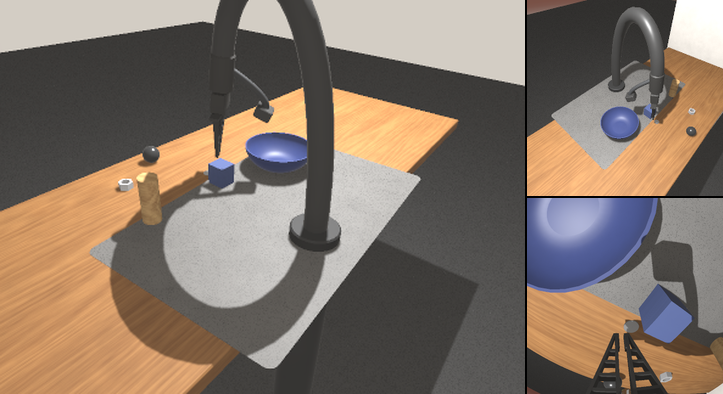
1. From the camera's viewpoint, is point 622,203 closer in than the nut seen at 665,375?
Yes.
2. From the viewpoint of this shot, is the block seen at 664,315 under 3 inches away?
No.
3. Looking at this photo, is the coin seen at 631,326 farther from the camera than the bowl seen at 568,238?
Yes.
4. If I drew a straight line from the coin seen at 631,326 to the bowl seen at 568,238, how long would it be?
Around 5.2 inches.
5. Figure out the depth difference between point 681,360 and the closer point 703,272
Around 3.0 inches.
6. What is the true 3D distance from the nut seen at 665,375 to the block seen at 664,315?
Around 7.7 inches.
7. Need the farther of point 684,213 and point 594,338 from the camera.
Point 594,338.
